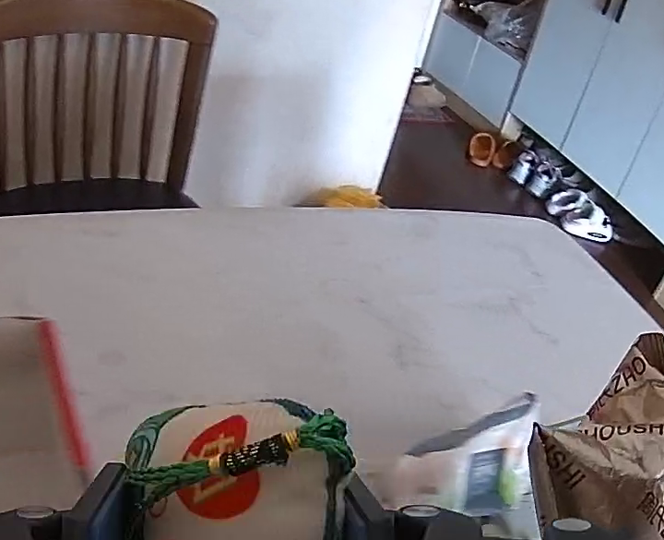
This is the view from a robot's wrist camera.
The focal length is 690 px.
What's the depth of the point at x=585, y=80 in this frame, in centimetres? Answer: Around 246.8 centimetres.
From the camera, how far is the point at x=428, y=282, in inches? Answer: Roughly 25.1 inches from the viewpoint.
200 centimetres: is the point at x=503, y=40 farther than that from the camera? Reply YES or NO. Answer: YES
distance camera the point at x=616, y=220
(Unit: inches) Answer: 99.4 inches.
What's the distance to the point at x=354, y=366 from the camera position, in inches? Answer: About 20.5 inches.
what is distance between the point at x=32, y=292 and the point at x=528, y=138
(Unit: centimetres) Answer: Estimated: 266.9 centimetres.
